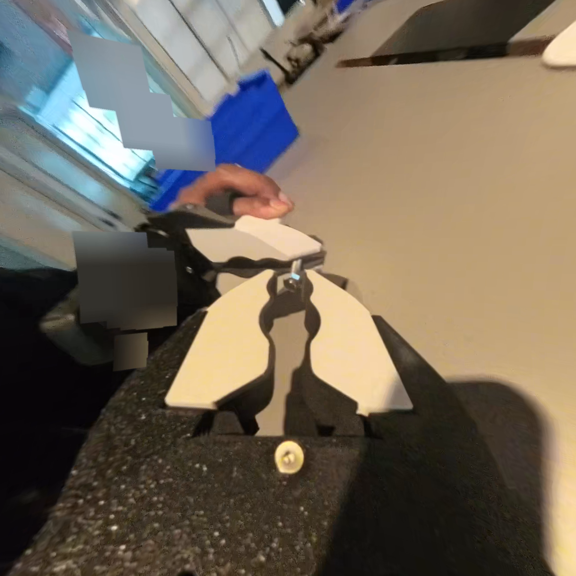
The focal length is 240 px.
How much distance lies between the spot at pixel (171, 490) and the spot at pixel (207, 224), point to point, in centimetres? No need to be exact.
14 cm
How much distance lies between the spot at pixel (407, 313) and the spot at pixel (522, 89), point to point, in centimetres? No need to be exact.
21 cm
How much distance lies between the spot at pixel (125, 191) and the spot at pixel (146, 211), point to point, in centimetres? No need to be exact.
74 cm
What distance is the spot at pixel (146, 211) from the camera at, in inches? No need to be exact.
133 in
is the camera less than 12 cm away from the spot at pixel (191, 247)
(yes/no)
no
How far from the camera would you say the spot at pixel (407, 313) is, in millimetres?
158 mm
